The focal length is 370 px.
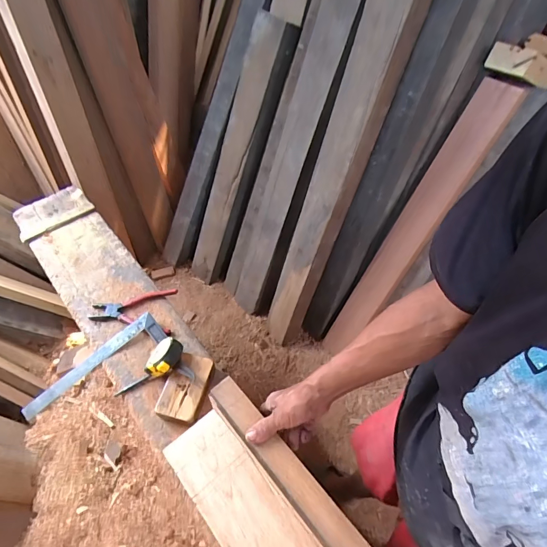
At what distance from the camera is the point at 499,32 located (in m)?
0.95

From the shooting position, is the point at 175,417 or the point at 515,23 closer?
the point at 175,417

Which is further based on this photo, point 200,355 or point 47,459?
point 47,459

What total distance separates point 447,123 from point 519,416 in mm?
992

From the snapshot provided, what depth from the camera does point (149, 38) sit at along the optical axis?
1.33 m

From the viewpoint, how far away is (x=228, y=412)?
23.00 inches

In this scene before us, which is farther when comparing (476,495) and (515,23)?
(515,23)

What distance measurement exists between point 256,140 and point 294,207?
279mm

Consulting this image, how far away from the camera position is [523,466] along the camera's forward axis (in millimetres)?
279

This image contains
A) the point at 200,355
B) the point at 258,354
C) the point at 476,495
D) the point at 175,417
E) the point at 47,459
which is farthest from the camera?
the point at 258,354

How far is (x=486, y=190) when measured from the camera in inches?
12.05

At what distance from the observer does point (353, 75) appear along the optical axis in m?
0.93

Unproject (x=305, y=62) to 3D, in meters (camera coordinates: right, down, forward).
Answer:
(0.090, -0.603, 1.058)

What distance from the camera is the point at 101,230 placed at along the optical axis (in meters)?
0.95

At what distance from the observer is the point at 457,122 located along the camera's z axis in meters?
1.01

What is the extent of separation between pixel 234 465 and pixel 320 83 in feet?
3.23

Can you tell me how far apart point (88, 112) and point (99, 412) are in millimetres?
885

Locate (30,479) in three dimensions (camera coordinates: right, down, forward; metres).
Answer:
(-0.594, 0.504, 0.903)

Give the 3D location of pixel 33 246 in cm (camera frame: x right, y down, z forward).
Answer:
(-59.9, -6.8, 92.3)

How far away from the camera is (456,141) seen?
40.43 inches

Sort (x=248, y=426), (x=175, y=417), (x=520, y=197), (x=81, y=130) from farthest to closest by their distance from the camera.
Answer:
(x=81, y=130)
(x=175, y=417)
(x=248, y=426)
(x=520, y=197)

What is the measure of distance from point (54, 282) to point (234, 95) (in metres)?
0.80

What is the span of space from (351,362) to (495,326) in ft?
0.81
